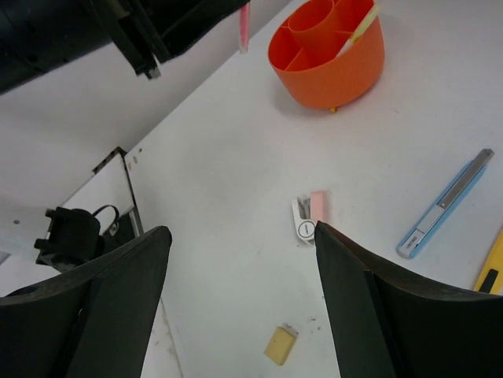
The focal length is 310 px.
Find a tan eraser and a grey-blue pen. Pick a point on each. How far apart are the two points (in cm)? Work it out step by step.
Tan eraser: pixel (280, 345), depth: about 33.1 cm
Grey-blue pen: pixel (447, 205), depth: about 31.1 cm
Difference across the image: about 22.5 cm
Depth difference = 33.1 - 31.1 = 2.0 cm
Total distance = sqrt(difference across the image^2 + depth difference^2) = sqrt(22.5^2 + 2.0^2) = 22.6 cm
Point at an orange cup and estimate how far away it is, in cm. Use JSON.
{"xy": [330, 75], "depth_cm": 38.5}
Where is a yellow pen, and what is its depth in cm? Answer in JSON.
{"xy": [363, 24], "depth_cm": 35.1}
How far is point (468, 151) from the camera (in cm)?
33.1
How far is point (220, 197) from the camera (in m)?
0.494
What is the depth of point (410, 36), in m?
0.443
